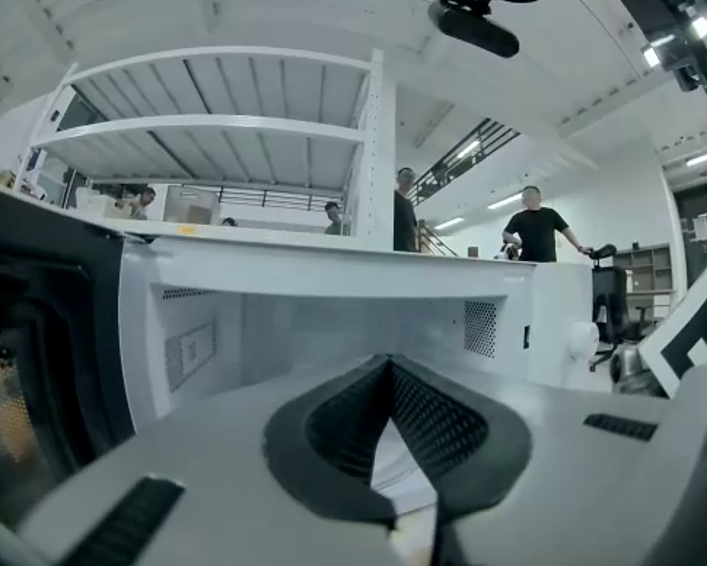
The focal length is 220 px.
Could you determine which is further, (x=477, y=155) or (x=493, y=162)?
(x=477, y=155)

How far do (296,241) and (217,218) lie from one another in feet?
2.30

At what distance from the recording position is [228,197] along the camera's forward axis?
5.54 meters

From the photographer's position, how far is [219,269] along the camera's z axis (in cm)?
12.4

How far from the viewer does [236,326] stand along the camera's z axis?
0.35 metres

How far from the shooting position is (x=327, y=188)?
49.49 inches

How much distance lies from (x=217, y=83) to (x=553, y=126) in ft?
11.15

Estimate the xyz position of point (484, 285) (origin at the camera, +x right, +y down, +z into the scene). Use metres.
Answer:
(0.109, 0.004, 0.166)

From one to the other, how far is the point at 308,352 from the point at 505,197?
4.58 metres

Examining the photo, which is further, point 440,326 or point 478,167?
point 478,167

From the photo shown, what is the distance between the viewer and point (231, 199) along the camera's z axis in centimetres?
555.4

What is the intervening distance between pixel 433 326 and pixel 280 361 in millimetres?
268

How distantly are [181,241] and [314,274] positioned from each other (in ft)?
0.28

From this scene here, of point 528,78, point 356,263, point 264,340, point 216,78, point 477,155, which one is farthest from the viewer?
point 477,155

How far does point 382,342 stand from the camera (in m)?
0.41

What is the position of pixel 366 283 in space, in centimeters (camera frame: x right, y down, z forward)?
(0.8, 0.1, 14.3)

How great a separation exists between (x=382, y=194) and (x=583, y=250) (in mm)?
1975

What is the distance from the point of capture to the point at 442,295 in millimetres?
156

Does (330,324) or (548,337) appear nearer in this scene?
(548,337)

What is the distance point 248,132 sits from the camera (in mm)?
705

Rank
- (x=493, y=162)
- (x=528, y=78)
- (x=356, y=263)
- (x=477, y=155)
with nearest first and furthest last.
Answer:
1. (x=356, y=263)
2. (x=528, y=78)
3. (x=493, y=162)
4. (x=477, y=155)

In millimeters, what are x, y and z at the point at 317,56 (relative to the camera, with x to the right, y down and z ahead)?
(-199, -967, 665)

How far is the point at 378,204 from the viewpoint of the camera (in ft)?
3.83
